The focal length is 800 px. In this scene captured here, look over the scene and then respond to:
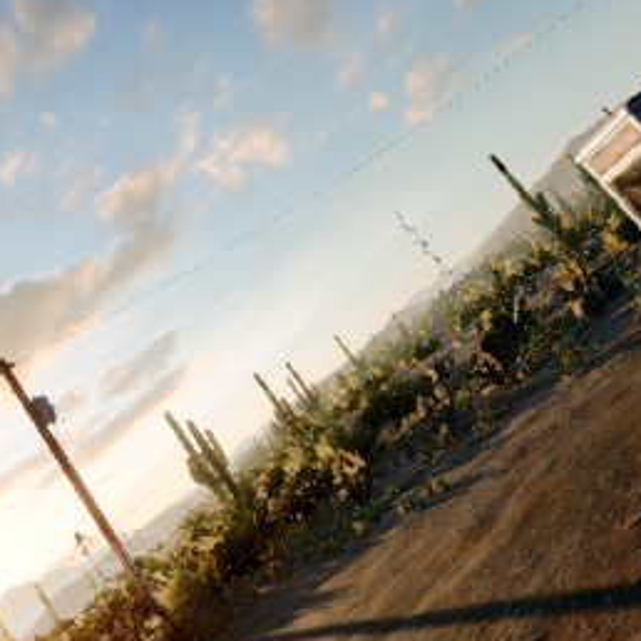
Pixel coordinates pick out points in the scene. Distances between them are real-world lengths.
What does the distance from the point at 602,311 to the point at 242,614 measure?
11163 mm

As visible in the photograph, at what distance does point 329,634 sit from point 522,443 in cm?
425

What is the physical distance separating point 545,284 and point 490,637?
43036mm

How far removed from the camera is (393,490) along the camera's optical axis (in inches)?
736

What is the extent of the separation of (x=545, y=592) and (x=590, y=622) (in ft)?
3.52

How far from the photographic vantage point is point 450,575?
10.1 m

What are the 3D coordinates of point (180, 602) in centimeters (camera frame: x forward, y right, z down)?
(2082, -318, 627)

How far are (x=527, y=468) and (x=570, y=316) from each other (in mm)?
11263

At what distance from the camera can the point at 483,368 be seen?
21914 mm

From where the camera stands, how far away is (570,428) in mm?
12173

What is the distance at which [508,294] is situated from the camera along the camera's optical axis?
69.5m

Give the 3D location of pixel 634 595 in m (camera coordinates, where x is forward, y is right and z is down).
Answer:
(6.12, 2.29, 1.89)

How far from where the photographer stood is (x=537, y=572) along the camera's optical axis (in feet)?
26.0

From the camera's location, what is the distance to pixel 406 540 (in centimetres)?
1361

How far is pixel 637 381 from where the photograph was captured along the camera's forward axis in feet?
38.1

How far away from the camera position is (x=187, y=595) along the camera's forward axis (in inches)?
820

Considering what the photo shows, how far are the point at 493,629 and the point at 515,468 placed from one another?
5.16 metres

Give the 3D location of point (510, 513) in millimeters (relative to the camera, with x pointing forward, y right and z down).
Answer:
(10499, 2416, 2264)
